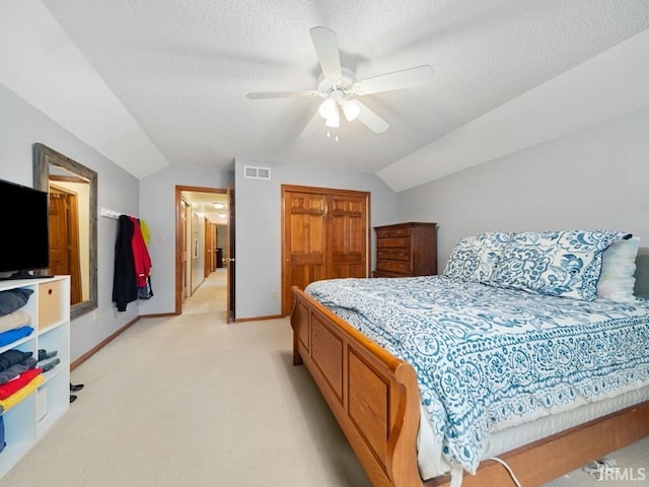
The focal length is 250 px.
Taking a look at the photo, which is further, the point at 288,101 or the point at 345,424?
the point at 288,101

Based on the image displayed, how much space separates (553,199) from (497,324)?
6.96ft

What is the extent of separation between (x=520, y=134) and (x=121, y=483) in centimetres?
392

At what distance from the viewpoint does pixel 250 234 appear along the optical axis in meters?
3.79

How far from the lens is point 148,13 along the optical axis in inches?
54.5

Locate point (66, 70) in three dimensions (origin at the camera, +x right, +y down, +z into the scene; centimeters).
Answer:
(-178, -119, 175)

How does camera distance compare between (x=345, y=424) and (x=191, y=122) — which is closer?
(x=345, y=424)

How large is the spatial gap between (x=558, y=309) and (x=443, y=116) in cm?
200

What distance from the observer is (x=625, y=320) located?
1.27 meters

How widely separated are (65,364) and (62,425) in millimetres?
379

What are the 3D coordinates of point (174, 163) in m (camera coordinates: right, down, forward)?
(-2.32, -1.23, 3.93)

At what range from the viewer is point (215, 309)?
14.6 feet

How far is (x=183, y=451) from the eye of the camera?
4.60 ft

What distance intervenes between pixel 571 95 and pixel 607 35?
0.56 metres

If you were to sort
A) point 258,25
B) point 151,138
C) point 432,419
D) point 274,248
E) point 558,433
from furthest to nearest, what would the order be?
point 274,248, point 151,138, point 258,25, point 558,433, point 432,419

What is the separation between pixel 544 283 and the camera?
5.75 ft

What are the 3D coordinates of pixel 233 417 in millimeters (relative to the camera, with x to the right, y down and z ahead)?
(-603, 1155, 1684)

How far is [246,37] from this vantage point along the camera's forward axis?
1544 millimetres

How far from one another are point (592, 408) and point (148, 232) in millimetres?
4815

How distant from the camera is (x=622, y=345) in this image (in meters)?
1.22

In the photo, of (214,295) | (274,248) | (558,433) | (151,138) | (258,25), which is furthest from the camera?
(214,295)

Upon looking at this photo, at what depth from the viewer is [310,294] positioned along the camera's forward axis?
7.59 feet

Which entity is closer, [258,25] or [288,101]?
[258,25]
